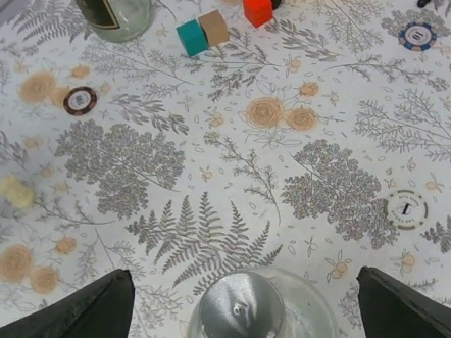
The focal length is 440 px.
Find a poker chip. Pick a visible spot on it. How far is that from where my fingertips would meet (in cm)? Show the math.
Where the fingertips would meet: at (244, 279), depth: about 14.9 cm
Poker chip: at (82, 99), depth: about 50.9 cm
Forward = object depth - fingertip depth = 50.9 - 14.9 = 36.0 cm
Right of the fingertips: about -19.0 cm
Down from the fingertips: about -16.3 cm
Straight-line distance = sqrt(forward^2 + right^2 + down^2) = sqrt(36.0^2 + (-19.0)^2 + (-16.3)^2) = 43.8 cm
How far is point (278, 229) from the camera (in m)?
0.42
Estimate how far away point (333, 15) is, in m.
0.51
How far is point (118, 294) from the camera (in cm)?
13.5
